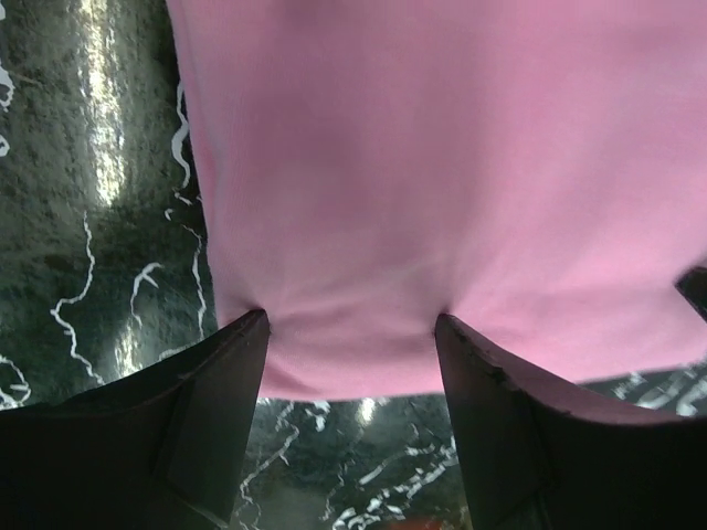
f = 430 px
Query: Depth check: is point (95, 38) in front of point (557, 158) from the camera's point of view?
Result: yes
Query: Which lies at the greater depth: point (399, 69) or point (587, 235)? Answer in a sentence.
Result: Checking point (399, 69) against point (587, 235), the farther from the camera turns out to be point (587, 235).
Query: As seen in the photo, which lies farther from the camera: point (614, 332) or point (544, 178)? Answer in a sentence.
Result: In terms of distance to the camera, between point (614, 332) and point (544, 178) the larger belongs to point (614, 332).
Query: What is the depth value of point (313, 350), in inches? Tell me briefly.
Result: The camera depth at point (313, 350) is 6.3 in.
